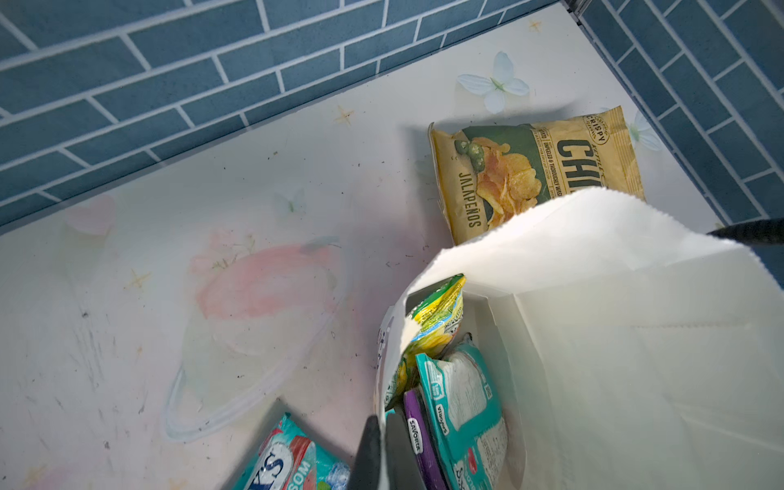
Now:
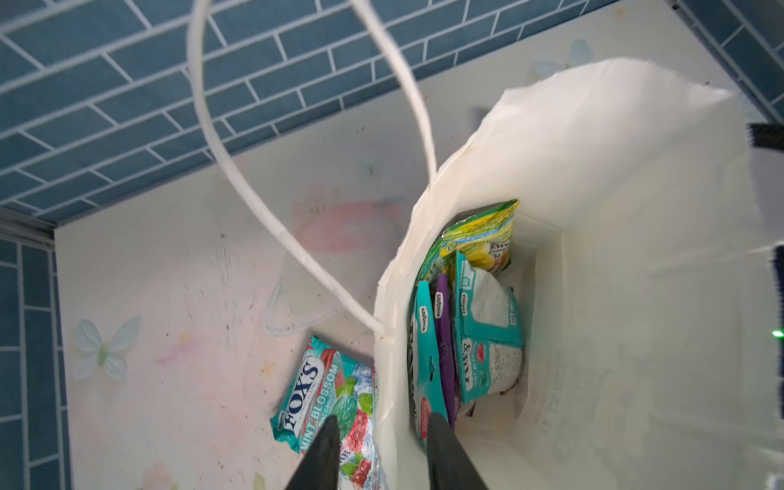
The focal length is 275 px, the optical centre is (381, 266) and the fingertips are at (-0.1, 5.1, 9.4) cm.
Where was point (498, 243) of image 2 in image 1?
[452, 321]
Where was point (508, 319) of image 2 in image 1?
[484, 395]
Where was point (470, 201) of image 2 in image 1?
[417, 290]
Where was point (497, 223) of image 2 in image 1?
[447, 309]
